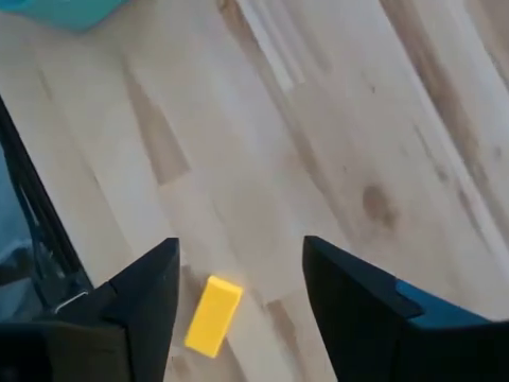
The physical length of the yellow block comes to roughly 6 centimeters.
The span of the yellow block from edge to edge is 3 centimeters.
